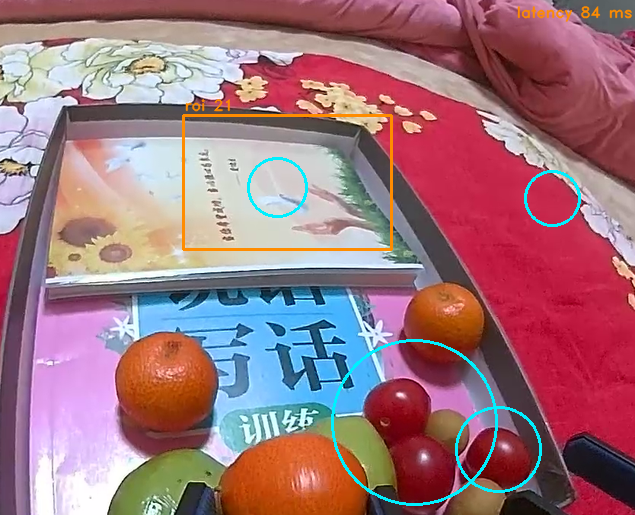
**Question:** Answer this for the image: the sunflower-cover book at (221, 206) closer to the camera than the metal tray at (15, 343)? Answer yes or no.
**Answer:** No.

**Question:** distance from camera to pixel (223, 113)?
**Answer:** 12.9 in.

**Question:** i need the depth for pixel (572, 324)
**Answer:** 12.0 in.

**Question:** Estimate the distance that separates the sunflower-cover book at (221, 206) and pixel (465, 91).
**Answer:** 20.9 in.

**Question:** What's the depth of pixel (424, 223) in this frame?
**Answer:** 11.6 in.

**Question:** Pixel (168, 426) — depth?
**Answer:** 6.2 in.

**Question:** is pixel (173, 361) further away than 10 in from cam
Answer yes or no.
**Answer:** No.

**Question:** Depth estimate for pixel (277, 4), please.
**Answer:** 24.3 in.

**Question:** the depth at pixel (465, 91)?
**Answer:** 26.0 in.

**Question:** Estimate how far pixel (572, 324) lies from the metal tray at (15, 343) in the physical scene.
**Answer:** 13.3 in.

